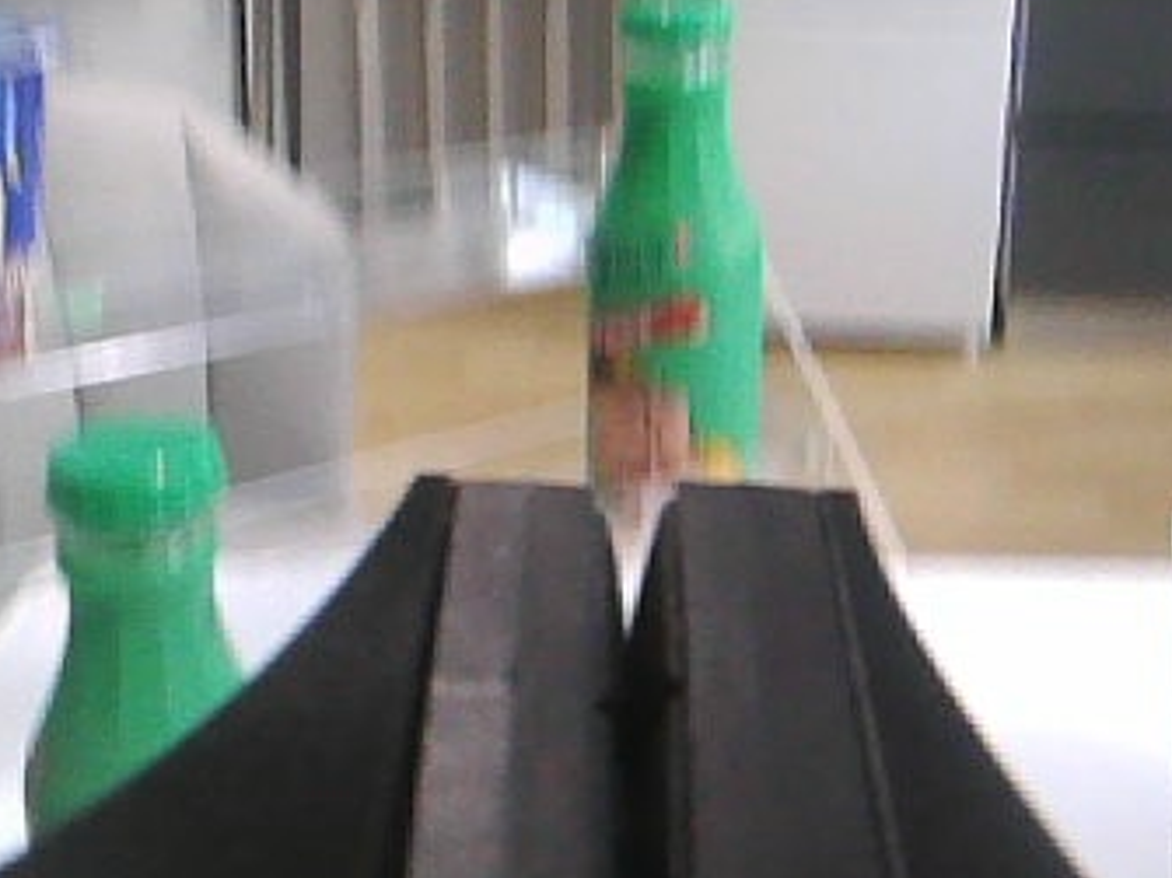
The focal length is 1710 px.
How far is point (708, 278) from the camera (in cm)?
60.6
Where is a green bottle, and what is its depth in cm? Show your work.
Position in the image: (676, 257)
Endpoints: (592, 244), (760, 244)
Span in pixels = 760 - 592 = 168 px
Real span ~ 6.1 cm
Depth = focal length * real span / span in pixels = 1710 * 6.1 / 168 = 62.1 cm
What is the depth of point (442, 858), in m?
0.077
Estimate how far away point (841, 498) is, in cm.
11.1
